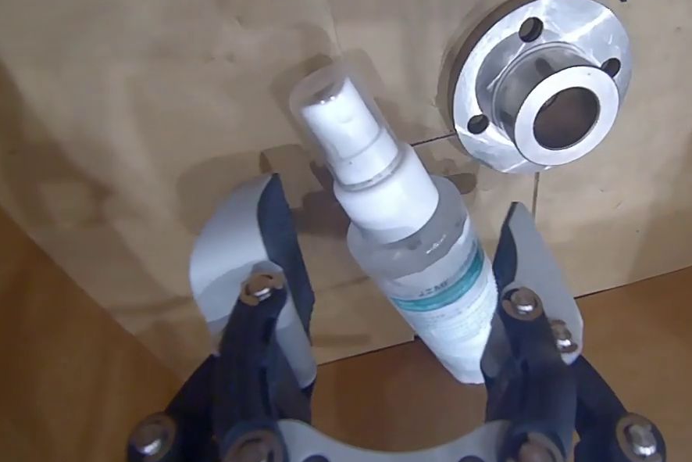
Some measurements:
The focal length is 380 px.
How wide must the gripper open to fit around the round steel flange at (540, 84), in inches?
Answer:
Roughly 2.4 inches.
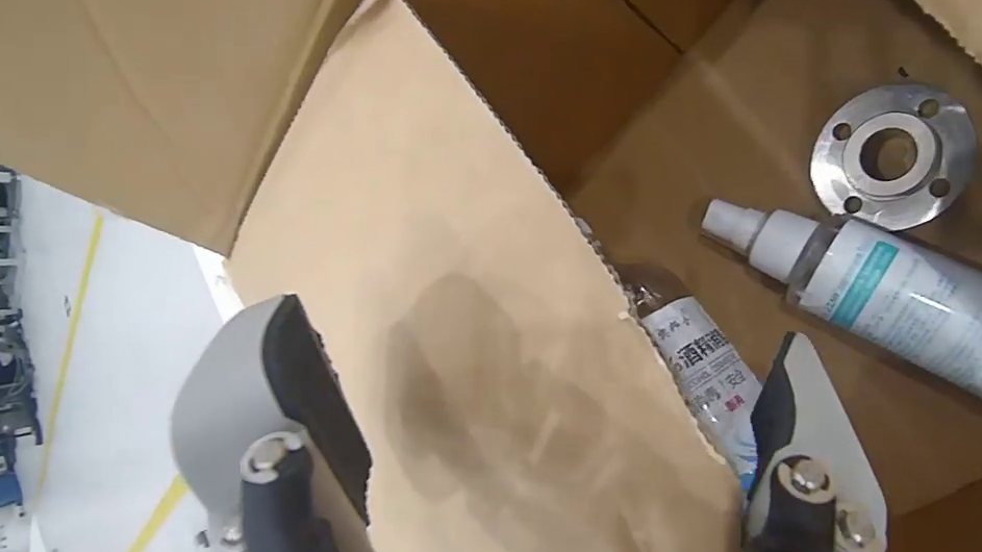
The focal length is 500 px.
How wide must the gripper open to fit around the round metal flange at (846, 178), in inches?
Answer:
Roughly 2.3 inches.
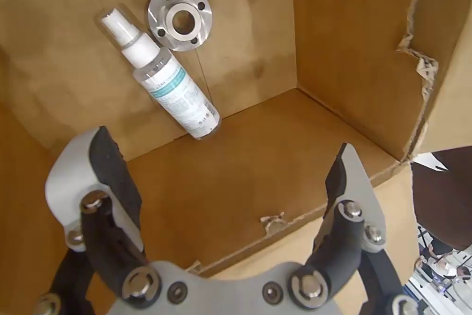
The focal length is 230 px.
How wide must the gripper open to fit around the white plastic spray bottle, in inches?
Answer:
Roughly 1.5 inches.
